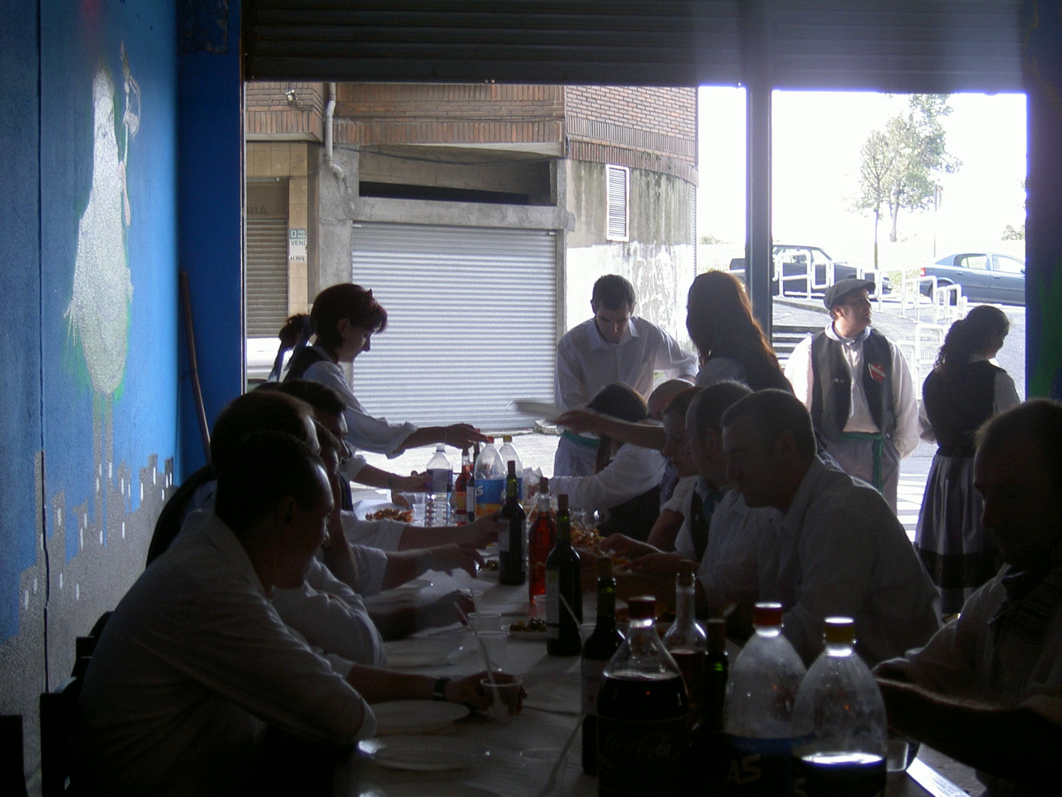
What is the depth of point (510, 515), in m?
4.676
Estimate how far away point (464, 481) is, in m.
5.926
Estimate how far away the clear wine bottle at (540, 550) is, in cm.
437.4
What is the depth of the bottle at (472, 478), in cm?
603.4
